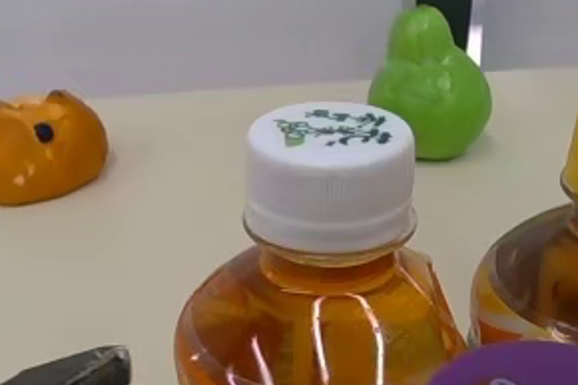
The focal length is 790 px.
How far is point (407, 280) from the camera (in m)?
0.147
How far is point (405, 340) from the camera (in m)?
0.140
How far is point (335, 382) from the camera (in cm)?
13.6
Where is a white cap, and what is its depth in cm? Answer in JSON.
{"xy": [327, 164], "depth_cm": 12.6}
